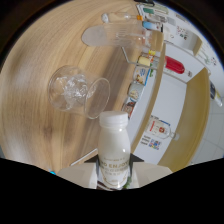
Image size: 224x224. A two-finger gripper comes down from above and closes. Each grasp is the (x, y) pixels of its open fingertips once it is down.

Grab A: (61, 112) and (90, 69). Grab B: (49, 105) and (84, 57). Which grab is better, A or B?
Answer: A

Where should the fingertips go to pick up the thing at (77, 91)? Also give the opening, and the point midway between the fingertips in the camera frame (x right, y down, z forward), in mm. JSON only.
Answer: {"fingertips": [[72, 119], [91, 66]], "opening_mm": 88, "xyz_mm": [-47, -31, 123]}

